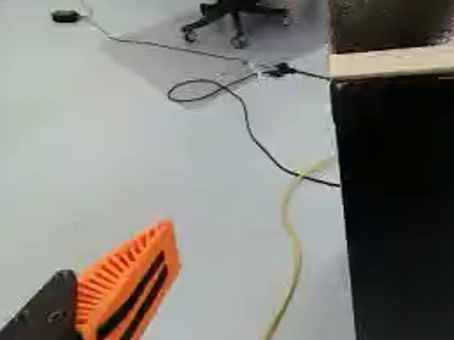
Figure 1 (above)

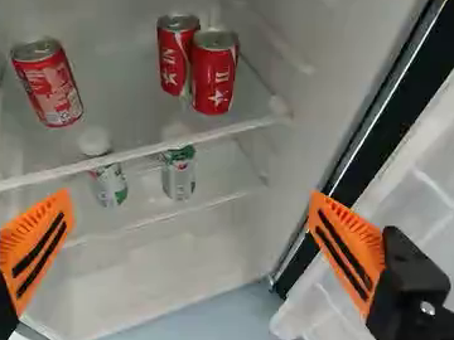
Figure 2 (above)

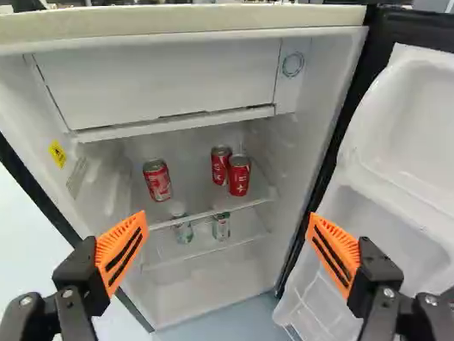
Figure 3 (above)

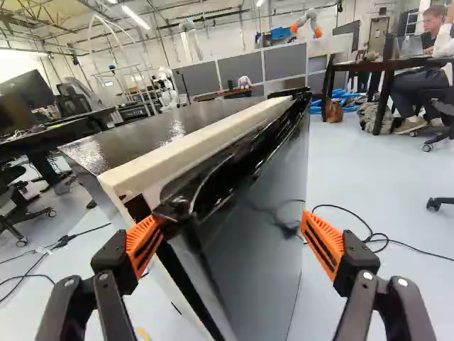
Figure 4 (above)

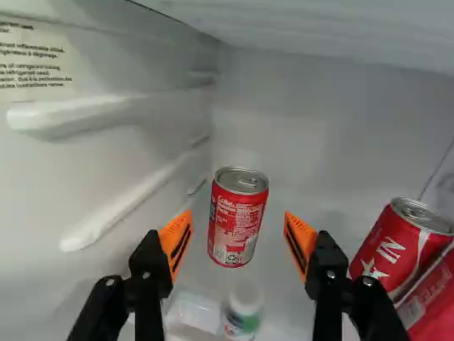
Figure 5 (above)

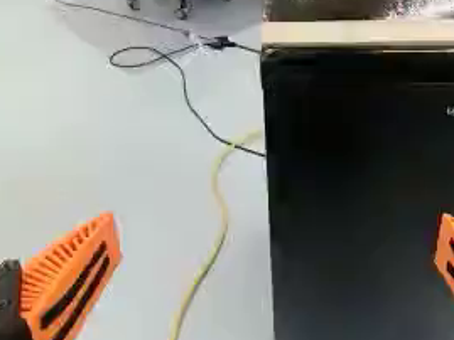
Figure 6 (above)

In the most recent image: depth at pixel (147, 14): 8.0 feet
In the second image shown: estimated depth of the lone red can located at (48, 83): 1.0 feet
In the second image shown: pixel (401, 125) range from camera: 1.0 feet
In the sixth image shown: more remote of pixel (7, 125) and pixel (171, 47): pixel (171, 47)
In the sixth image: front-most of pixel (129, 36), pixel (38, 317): pixel (38, 317)
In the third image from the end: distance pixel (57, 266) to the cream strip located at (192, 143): 5.1 feet
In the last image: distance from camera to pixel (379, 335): 2.6 feet
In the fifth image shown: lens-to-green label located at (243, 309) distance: 0.7 feet
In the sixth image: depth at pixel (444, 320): 2.4 feet
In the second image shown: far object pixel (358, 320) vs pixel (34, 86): pixel (358, 320)
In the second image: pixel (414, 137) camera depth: 0.9 feet
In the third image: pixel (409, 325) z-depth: 0.3 feet
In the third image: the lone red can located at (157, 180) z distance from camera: 1.6 feet
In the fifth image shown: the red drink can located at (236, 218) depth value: 0.6 feet
